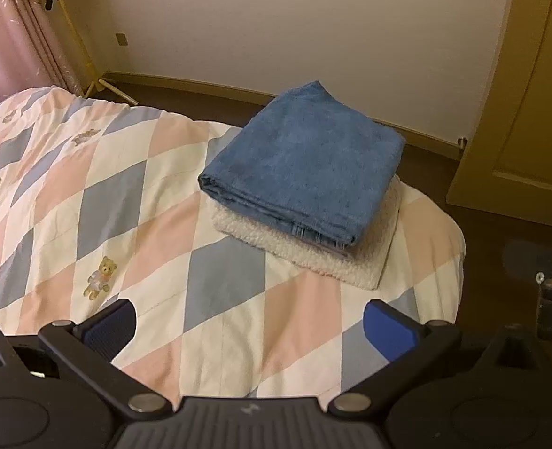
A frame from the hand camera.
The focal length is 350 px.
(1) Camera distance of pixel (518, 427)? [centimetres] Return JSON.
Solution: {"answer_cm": 4.6}
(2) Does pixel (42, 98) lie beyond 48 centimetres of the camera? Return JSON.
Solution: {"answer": true}
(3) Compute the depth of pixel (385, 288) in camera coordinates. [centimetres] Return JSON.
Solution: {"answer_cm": 49.0}
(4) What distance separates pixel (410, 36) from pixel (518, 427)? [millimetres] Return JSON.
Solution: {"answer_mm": 1407}
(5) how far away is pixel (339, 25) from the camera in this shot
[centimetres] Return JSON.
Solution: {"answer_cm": 122.6}
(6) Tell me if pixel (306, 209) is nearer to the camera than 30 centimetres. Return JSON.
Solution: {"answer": false}
